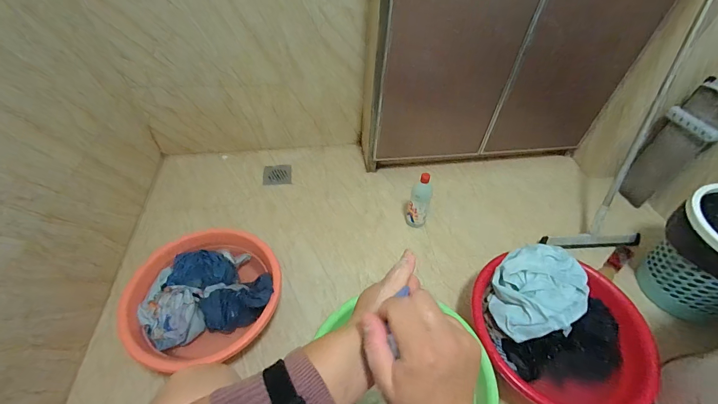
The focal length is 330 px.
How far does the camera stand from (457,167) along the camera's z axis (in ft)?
4.012

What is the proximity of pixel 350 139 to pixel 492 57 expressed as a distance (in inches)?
20.71

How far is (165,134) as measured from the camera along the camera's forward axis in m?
1.156

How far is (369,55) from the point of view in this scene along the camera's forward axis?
3.360 ft

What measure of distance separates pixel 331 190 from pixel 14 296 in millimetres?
764

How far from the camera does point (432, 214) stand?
105.4 centimetres

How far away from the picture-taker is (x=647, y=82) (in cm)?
94.6

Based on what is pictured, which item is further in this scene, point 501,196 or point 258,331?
point 501,196

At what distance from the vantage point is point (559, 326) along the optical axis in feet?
2.212

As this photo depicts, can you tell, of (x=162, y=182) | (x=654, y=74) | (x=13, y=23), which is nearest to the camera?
(x=13, y=23)

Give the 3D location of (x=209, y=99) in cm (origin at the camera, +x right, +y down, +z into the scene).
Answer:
(-47.2, -32.5, 104.8)

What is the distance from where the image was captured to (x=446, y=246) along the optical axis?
3.184ft

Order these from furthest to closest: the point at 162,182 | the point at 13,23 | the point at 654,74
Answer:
the point at 162,182 > the point at 654,74 > the point at 13,23

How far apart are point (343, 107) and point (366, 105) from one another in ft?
0.263

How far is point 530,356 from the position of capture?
2.347 ft

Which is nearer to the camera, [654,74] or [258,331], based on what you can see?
[258,331]

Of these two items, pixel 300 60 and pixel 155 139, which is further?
pixel 155 139

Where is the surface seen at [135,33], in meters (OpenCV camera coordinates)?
(-0.594, -0.449, 0.882)

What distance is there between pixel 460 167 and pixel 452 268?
1.466 ft

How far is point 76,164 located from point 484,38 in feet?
3.493

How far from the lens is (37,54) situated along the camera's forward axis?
719 millimetres

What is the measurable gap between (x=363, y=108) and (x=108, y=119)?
0.777 meters

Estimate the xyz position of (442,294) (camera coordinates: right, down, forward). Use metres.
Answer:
(0.223, 0.246, 0.887)
